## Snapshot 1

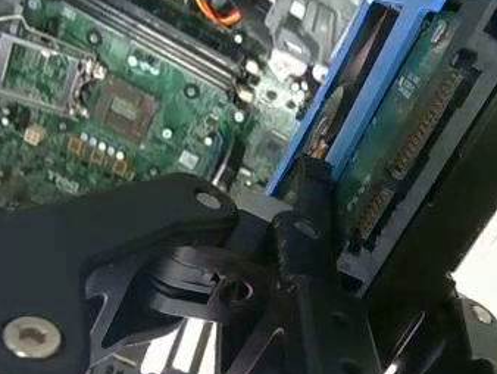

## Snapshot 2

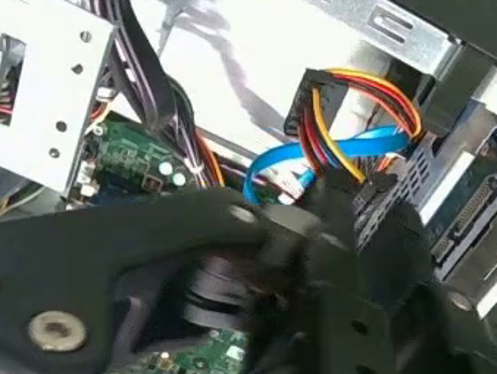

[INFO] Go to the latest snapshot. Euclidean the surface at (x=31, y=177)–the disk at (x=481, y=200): 15 cm
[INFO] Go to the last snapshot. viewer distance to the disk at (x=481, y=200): 19 cm
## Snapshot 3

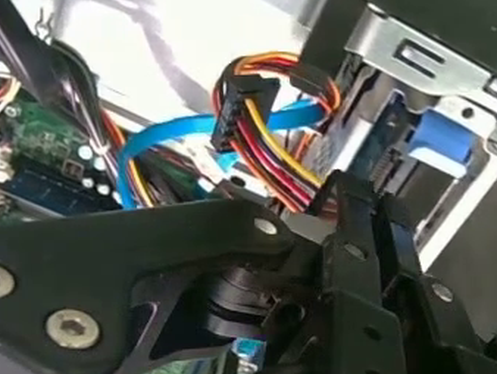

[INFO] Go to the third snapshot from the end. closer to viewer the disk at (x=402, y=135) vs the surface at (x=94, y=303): the surface at (x=94, y=303)
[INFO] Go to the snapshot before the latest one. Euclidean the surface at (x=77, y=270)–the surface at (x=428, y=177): 16 cm
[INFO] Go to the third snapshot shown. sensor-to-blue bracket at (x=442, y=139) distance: 16 cm
